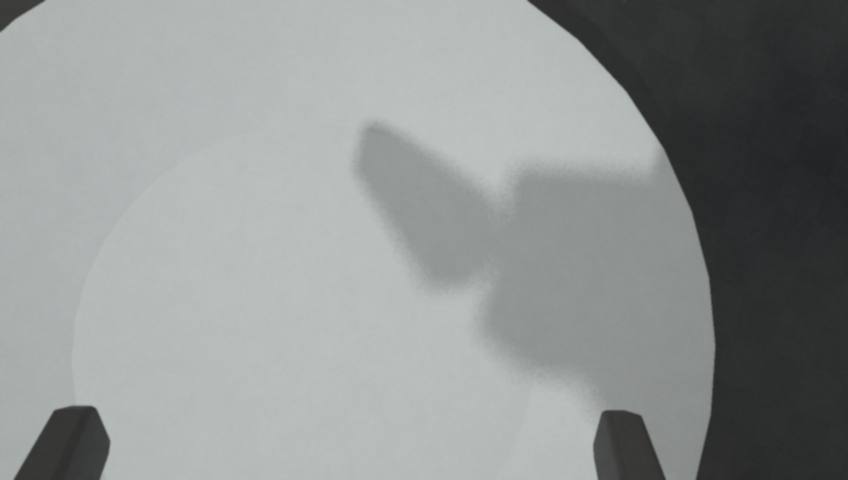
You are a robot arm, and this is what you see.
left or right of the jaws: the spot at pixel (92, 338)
Hmm, left.
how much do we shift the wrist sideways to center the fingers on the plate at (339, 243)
Just about 1.3cm to the left.
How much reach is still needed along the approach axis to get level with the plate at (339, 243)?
I'd say 9.8cm.
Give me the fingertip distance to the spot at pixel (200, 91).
Approximately 12.7cm.
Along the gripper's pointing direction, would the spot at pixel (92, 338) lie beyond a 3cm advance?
Yes
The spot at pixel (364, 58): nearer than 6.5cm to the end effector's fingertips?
No
